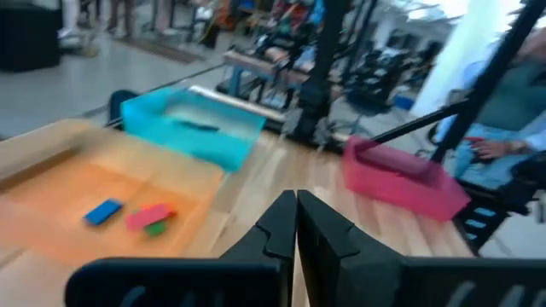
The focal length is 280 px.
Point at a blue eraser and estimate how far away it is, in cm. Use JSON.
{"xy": [111, 205], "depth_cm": 37.1}
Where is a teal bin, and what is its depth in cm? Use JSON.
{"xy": [184, 131], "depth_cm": 52.4}
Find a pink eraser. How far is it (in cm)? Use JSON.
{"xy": [154, 213], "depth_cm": 36.4}
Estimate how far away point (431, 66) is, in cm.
395.7
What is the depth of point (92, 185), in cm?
40.2
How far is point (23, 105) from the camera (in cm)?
206.2
